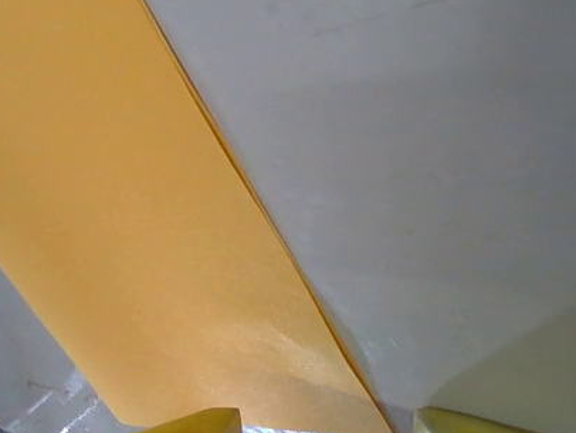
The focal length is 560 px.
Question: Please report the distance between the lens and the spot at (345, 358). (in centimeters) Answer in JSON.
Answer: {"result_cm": 9}

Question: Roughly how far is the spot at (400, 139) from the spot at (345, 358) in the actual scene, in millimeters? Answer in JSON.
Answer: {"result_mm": 43}

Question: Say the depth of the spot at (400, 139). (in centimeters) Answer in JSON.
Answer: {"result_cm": 6}

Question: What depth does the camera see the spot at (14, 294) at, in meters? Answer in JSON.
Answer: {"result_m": 0.17}

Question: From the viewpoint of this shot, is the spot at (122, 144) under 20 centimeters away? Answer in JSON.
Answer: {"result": true}

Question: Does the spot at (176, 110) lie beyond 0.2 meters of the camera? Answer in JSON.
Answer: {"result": false}

